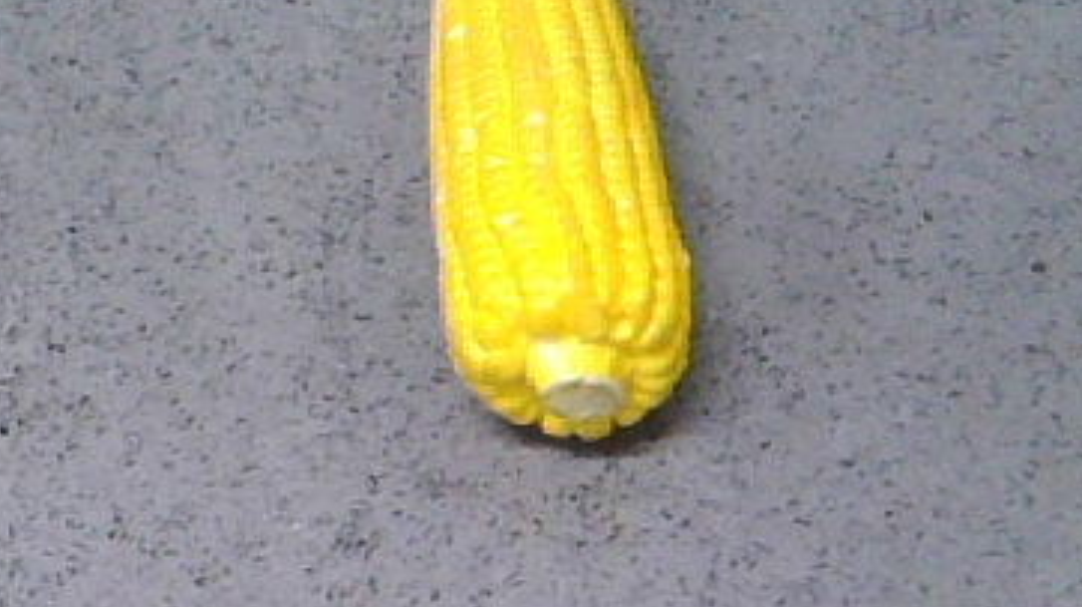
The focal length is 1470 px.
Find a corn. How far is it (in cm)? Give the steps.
Location: (560, 151)
Endpoints: (433, 161), (662, 140)
Apparent size = √((662 - 433)² + (161 - 140)²) = 230 px
Real size ≈ 4.9 cm
Distance from the camera = focal length · real size / apparent size = 1470 · 4.9 / 230 = 31.3 cm
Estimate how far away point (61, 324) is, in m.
0.344
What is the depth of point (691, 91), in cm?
37.9
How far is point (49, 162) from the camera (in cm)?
37.7
